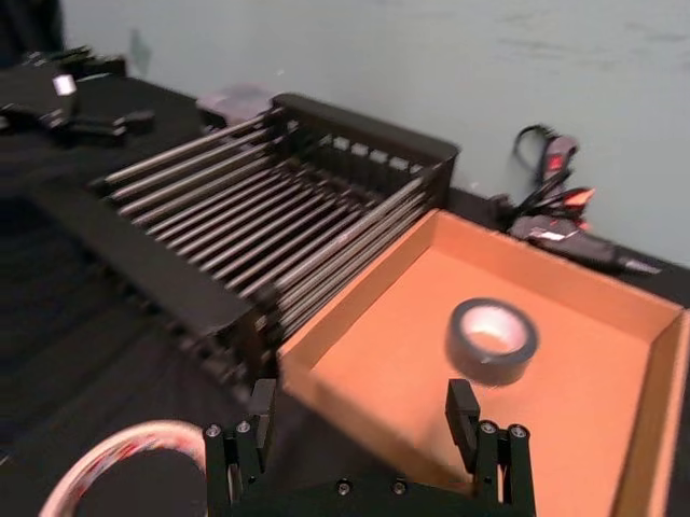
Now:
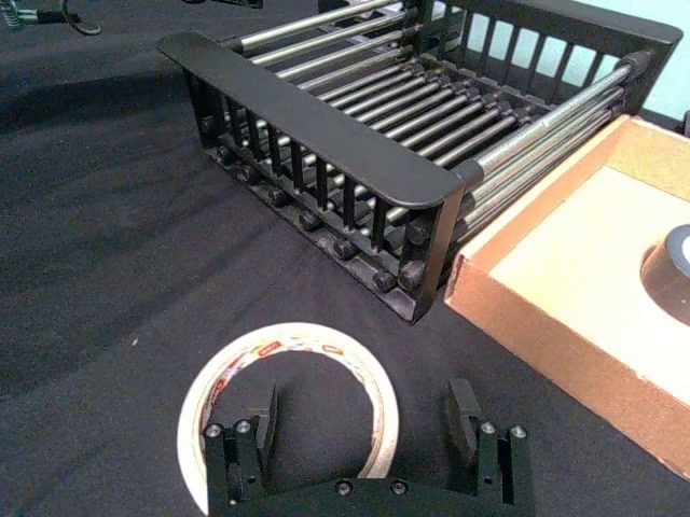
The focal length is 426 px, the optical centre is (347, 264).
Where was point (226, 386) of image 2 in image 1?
[88, 489]
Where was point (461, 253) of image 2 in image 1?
[279, 351]
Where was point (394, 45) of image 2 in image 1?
[264, 153]
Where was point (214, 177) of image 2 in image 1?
[94, 291]
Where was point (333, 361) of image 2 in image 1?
[181, 454]
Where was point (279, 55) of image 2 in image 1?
[153, 179]
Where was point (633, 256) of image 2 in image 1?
[440, 326]
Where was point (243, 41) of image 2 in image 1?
[108, 178]
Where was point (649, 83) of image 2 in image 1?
[445, 185]
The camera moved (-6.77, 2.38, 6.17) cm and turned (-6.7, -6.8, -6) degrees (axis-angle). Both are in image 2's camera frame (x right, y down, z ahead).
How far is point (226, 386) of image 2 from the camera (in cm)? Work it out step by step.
Match in image 1: (88, 489)
Lens distortion: small
Corrected for the turn = (88, 489) rotated by (6.7, 6.8, 6) degrees = (146, 395)
Disparity in x = 146 - 226 = -80 px
Pixels from centre = 146 - 347 = -201 px
Depth = (focal length · move right - pixels from centre · move ahead) / disparity = (426 · (-6.77) - (-201) · 6.17) / (-80) = (-2884.02 - (-1240.17)) / (-80) = -1643.85 / (-80) = 20.5 cm
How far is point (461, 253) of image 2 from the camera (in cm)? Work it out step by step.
Match in image 1: (279, 351)
Lens distortion: small
Corrected for the turn = (279, 351) rotated by (6.7, 6.8, 6) degrees = (325, 295)
Disparity in x = 325 - 461 = -136 px
Pixels from centre = 325 - 347 = -22 px
Depth = (focal length · move right - pixels from centre · move ahead) / disparity = (426 · (-6.77) - (-22) · 6.17) / (-136) = (-2884.02 - (-135.74)) / (-136) = -2748.28 / (-136) = 20.2 cm
